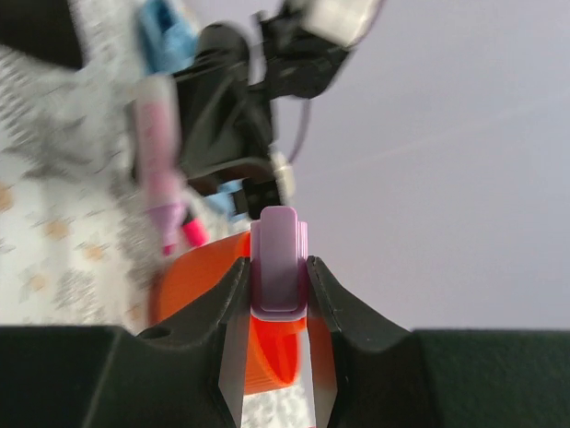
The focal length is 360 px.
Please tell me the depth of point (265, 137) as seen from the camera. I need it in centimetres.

28.1 centimetres

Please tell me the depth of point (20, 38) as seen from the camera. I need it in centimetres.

25.7 centimetres

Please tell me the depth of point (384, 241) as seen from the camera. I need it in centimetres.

70.2 centimetres

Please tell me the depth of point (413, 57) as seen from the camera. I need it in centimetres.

75.5 centimetres

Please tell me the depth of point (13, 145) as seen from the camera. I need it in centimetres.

23.7 centimetres

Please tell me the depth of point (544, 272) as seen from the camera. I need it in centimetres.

60.4 centimetres

